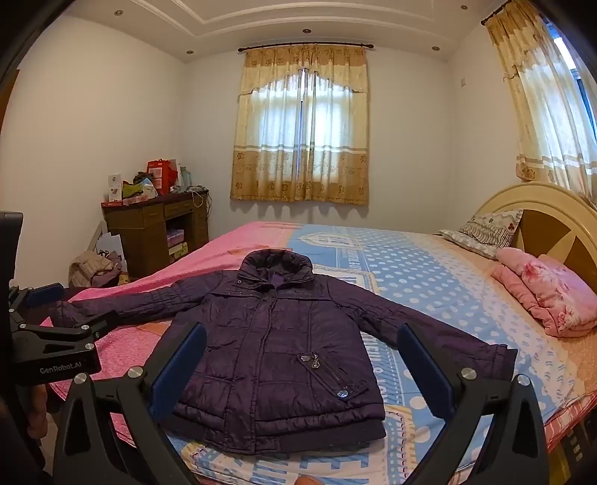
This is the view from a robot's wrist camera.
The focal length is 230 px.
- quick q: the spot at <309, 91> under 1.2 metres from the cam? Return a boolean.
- false
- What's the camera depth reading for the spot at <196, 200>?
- about 2.26 metres
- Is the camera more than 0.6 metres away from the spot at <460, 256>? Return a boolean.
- true
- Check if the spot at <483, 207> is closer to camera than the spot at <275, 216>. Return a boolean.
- true
